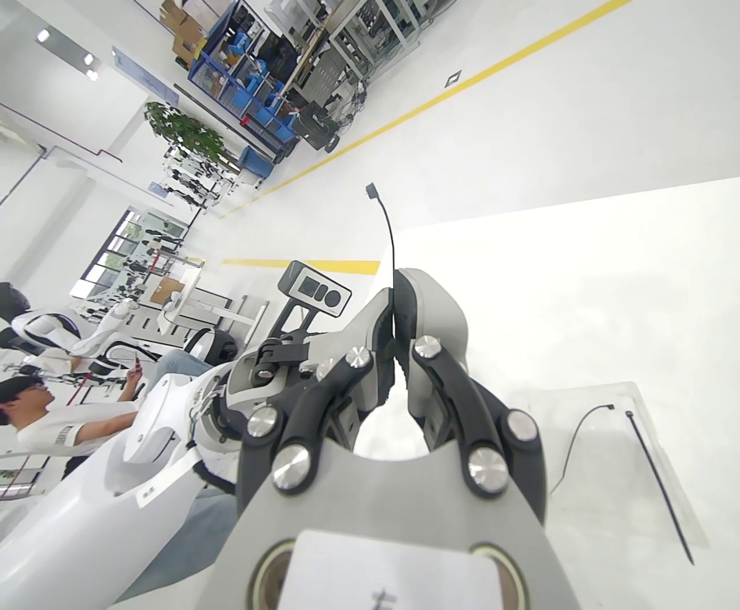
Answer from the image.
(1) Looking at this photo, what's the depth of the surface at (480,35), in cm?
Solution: approximately 207.2 cm
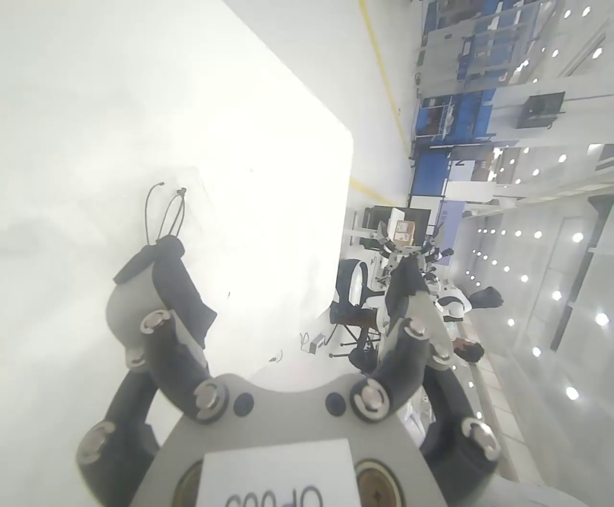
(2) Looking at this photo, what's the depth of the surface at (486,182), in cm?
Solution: approximately 477.3 cm
